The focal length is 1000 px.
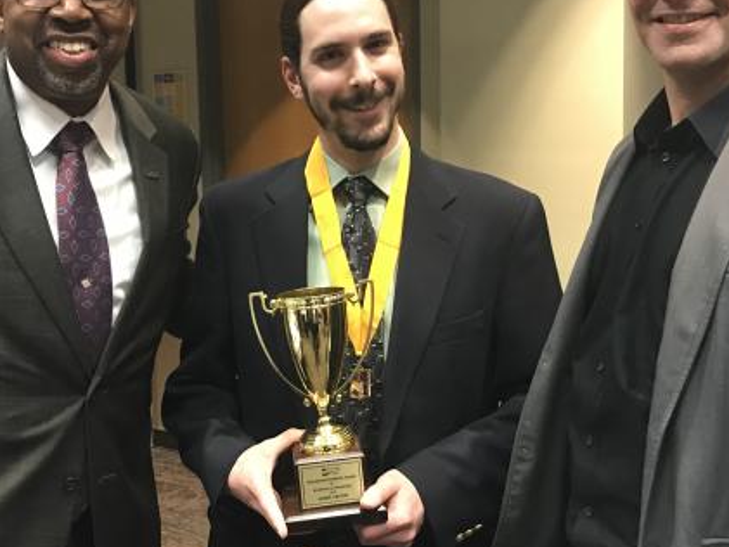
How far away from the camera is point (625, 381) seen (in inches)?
50.7

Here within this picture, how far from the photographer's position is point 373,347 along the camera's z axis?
1.50 m

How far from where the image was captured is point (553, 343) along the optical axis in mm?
1390

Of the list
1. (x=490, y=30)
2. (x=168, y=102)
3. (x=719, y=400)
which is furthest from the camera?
(x=168, y=102)

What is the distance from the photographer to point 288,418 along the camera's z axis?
154 cm

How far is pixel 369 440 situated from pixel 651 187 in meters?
0.55

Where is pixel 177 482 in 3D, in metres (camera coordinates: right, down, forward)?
(-0.83, 0.92, 4.42)

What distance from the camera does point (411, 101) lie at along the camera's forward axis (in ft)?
12.7

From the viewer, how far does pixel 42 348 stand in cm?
143

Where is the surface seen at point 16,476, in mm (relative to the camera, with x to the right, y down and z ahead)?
(-502, 293, 1437)

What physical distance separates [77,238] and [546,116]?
221cm

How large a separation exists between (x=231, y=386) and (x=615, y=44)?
2.07 metres

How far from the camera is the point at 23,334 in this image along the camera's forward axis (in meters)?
1.43

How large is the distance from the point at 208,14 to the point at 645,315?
3.54 meters

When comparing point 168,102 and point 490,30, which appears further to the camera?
point 168,102

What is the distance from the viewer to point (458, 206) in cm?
153

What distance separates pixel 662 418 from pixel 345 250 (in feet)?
1.83

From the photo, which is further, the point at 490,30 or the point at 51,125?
the point at 490,30

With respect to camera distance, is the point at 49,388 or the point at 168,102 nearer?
the point at 49,388

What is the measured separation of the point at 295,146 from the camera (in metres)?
4.35

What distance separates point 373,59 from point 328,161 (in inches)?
7.0

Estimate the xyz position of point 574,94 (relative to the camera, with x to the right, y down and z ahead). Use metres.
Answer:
(0.69, -0.59, 3.30)

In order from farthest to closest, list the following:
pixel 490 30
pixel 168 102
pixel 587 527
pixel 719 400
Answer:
pixel 168 102
pixel 490 30
pixel 587 527
pixel 719 400
